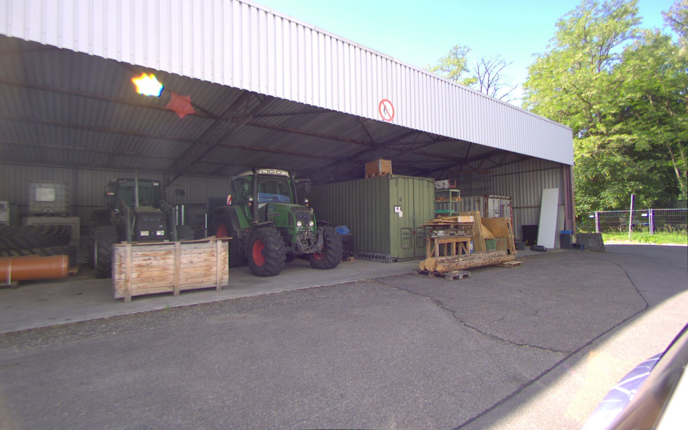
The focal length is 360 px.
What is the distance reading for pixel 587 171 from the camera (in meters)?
25.7

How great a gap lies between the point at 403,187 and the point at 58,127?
482 inches

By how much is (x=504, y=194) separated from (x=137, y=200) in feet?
55.0

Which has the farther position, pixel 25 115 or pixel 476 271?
pixel 25 115

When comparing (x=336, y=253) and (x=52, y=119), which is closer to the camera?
(x=336, y=253)

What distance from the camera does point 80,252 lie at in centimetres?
1185

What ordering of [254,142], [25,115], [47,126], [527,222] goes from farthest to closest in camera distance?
[527,222], [254,142], [47,126], [25,115]

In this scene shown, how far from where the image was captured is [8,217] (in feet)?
41.7

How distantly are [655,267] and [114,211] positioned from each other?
52.3 feet

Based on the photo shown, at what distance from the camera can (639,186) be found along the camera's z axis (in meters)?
24.3

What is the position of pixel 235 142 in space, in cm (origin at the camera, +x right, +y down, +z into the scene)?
(-454, -288, 1559)

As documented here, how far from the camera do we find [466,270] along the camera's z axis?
32.4ft

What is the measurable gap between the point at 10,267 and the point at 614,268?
15.0 metres

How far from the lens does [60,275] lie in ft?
27.1

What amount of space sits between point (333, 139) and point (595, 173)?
1998 centimetres

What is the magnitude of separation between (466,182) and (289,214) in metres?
14.6

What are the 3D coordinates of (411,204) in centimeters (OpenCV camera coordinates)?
(254, -21, 1255)

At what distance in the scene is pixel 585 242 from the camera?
16.1 m

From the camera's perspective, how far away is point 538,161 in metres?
18.5

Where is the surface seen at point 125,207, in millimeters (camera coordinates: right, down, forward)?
(-6327, -90, 10532)

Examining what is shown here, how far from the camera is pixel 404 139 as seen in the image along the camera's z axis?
17008 millimetres

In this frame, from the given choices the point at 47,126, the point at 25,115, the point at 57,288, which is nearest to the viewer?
the point at 57,288

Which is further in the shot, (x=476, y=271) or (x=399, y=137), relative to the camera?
(x=399, y=137)
